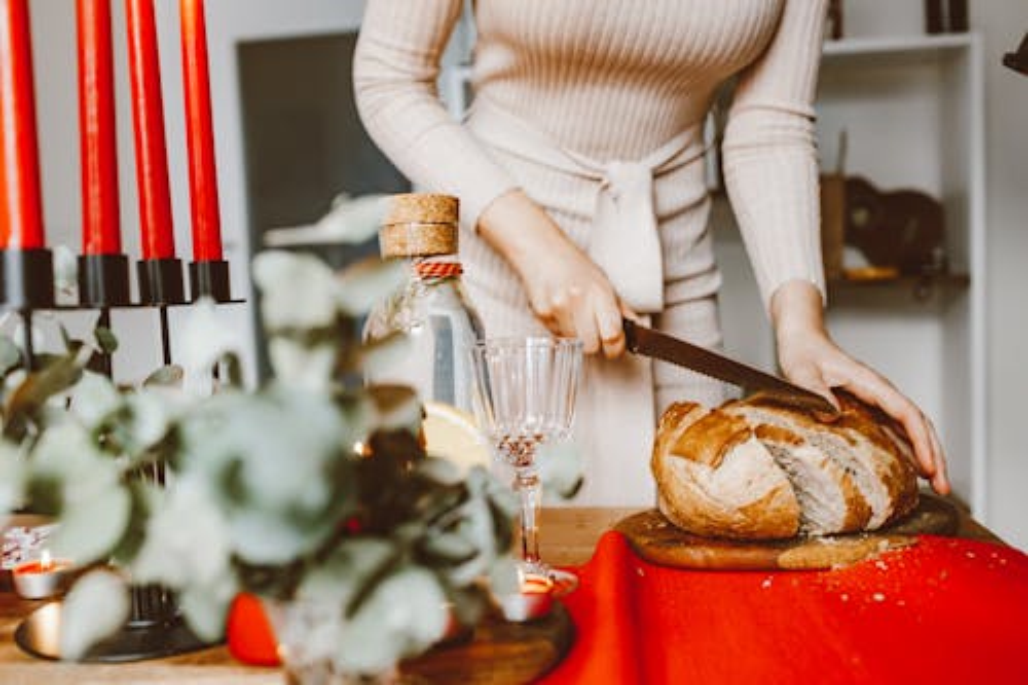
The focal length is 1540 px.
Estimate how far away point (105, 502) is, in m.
0.742
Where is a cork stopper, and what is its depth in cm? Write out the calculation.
Pixel: (420, 227)
Edge pixels: (379, 239), (457, 214)
Apparent size = sqrt((457 - 379)^2 + (239 - 214)^2) = 82 px
Actual size ≈ 5.6 cm
Distance = focal length * actual size / apparent size = 1540 * 5.6 / 82 = 105.2 cm
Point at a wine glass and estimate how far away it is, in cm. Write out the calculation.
Pixel: (527, 420)
Edge pixels: (523, 338), (537, 574)
Apparent size = sqrt((537 - 523)^2 + (574 - 338)^2) = 236 px
Actual size ≈ 16.8 cm
Distance = focal length * actual size / apparent size = 1540 * 16.8 / 236 = 109.6 cm
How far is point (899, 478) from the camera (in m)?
1.263
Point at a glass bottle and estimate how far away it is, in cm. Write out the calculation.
Pixel: (426, 301)
Edge pixels: (416, 194), (438, 402)
Apparent size = sqrt((438 - 416)^2 + (402 - 194)^2) = 209 px
Actual size ≈ 15.4 cm
Distance = focal length * actual size / apparent size = 1540 * 15.4 / 209 = 113.5 cm
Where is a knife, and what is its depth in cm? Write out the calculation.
Pixel: (720, 367)
Edge pixels: (621, 323), (837, 412)
Apparent size = sqrt((837 - 621)^2 + (412 - 323)^2) = 234 px
Actual size ≈ 19.7 cm
Distance = focal length * actual size / apparent size = 1540 * 19.7 / 234 = 129.6 cm
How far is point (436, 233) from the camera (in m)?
1.047
